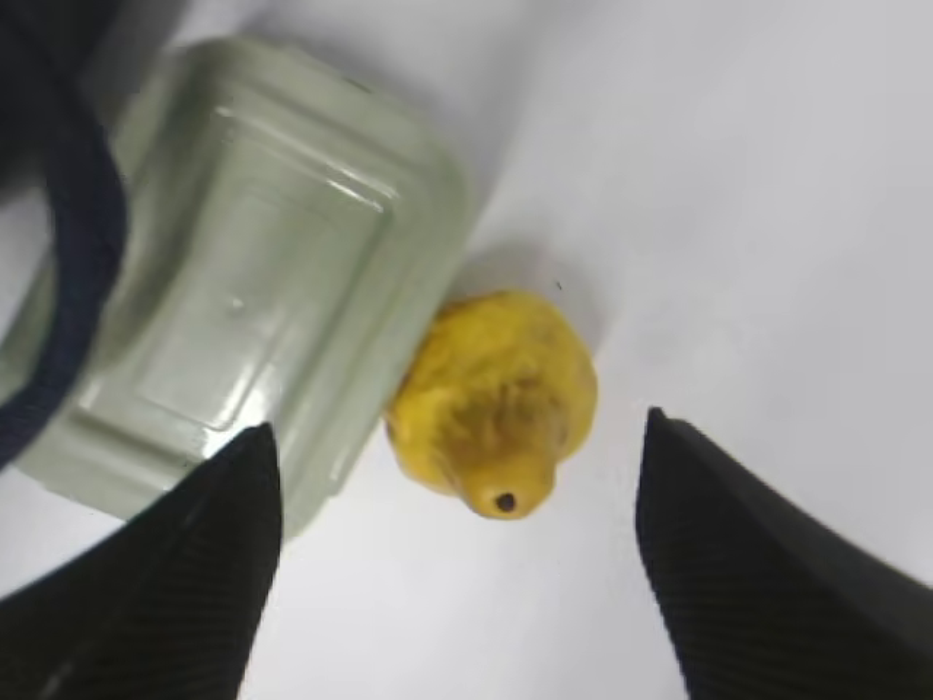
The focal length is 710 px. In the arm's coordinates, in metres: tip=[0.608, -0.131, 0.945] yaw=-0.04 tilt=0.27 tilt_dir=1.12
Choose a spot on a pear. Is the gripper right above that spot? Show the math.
Pear: pixel (496, 398)
Spot straight below the gripper: (421, 351)
Offset right in the picture ~ 0.022 m
Offset up in the picture ~ -0.013 m
Picture right, in the arm's axes = (cos(yaw), sin(yaw)) = (cos(-0.04), sin(-0.04)) = (0.999, -0.040)
Picture up, in the arm's axes = (-sin(yaw), cos(yaw)) = (0.040, 0.999)
Move = offset right * picture right + offset up * picture up = 0.022 * (0.999, -0.040) + (-0.013) * (0.040, 0.999) = (0.021, -0.014) m
New position = tip + move = (0.608, -0.131) + (0.021, -0.014) = (0.629, -0.145) m
Length of the move = sqrt(0.021**2 + (-0.014)**2) = 0.025 m
Lined up (within 0.02 m)? 0.025 >= 0.02, so no
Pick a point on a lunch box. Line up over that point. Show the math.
Lunch box: pixel (263, 321)
Spot straight below the gripper: (421, 351)
Offset right in the picture ~ -0.045 m
Offset up in the picture ~ 0.010 m
Picture right, in the arm's axes = (cos(yaw), sin(yaw)) = (cos(-0.04), sin(-0.04)) = (0.999, -0.040)
Picture up, in the arm's axes = (-sin(yaw), cos(yaw)) = (0.040, 0.999)
Move = offset right * picture right + offset up * picture up = -0.045 * (0.999, -0.040) + 0.010 * (0.040, 0.999) = (-0.045, 0.012) m
New position = tip + move = (0.608, -0.131) + (-0.045, 0.012) = (0.563, -0.119) m
Length of the move = sqrt((-0.045)**2 + 0.012**2) = 0.047 m
Already lined up (within 0.02 m)? 0.047 >= 0.02, so no
